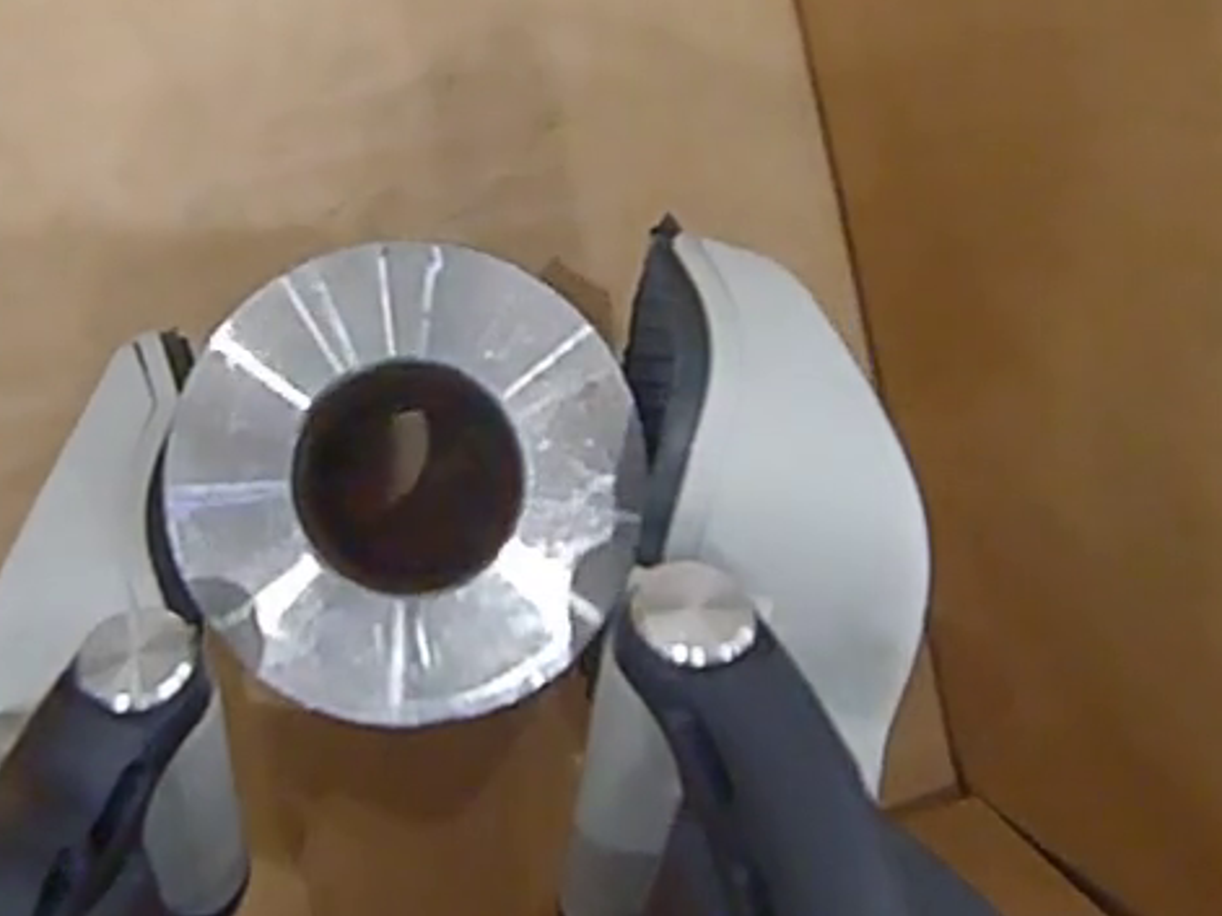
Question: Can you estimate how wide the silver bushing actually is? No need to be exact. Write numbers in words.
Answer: thirty-eight millimetres

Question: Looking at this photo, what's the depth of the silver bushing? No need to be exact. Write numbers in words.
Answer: one hundred millimetres

